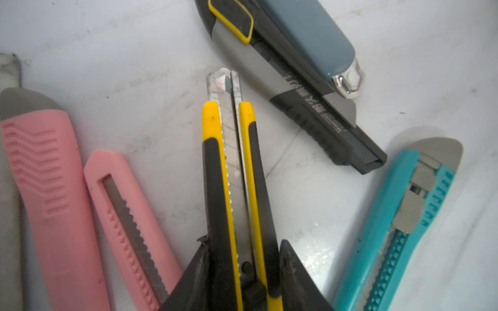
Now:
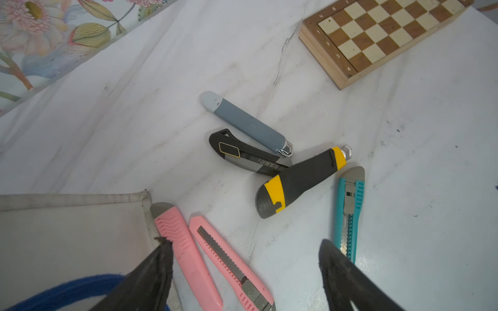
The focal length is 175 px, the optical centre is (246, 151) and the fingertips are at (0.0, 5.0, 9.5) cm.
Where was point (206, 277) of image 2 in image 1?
[93, 287]
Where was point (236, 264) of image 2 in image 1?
[161, 276]
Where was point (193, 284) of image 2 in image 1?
[56, 299]
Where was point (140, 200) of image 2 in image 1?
out of view
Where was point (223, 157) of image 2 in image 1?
[211, 29]
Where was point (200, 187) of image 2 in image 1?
[139, 92]
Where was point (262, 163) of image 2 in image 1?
[292, 85]
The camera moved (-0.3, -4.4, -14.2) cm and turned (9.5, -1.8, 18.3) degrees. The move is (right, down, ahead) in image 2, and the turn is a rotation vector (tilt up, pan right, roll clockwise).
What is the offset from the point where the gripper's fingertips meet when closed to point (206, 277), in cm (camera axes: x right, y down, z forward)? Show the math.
In image 1: (93, 287)
Lens distortion: small
Corrected for the turn = (93, 287) rotated by (-9.5, 1.8, -18.3) degrees = (138, 387)
Shift in y = 387 − 277 = 110 px
Pixels from centre = 387 − 151 = 236 px
Depth = (focal length × move down − pixels from centre × move ahead) ÷ shift = (175 × (-4.4) − 236 × (-14.2)) ÷ 110 = (-770 − (-3351.2)) ÷ 110 = 2581.2 ÷ 110 = 23.5 cm
Right of the camera ≈ -5.4 cm
Down from the camera ≈ 15.9 cm
Offset = (right, down, depth) − fingertips = (-5.4, 15.9, 23.5) − (0.0, 5.0, 9.5) = (-5.4, 10.9, 14.0) cm
If I closed now, would that point be between the fingertips? no
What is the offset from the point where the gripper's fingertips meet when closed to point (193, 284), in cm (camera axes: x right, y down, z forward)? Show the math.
In image 1: (56, 299)
Lens distortion: small
Corrected for the turn = (56, 299) rotated by (-9.5, 1.8, -18.3) degrees = (99, 417)
Shift in y = 417 − 284 = 133 px
Pixels from centre = 417 − 151 = 266 px
Depth = (focal length × move down − pixels from centre × move ahead) ÷ shift = (175 × (-4.4) − 266 × (-14.2)) ÷ 133 = (-770 − (-3777.2)) ÷ 133 = 3007.2 ÷ 133 = 22.6 cm
Right of the camera ≈ -6.9 cm
Down from the camera ≈ 16.2 cm
Offset = (right, down, depth) − fingertips = (-6.9, 16.2, 22.6) − (0.0, 5.0, 9.5) = (-6.9, 11.2, 13.1) cm
If I closed now, would that point be between the fingertips? no
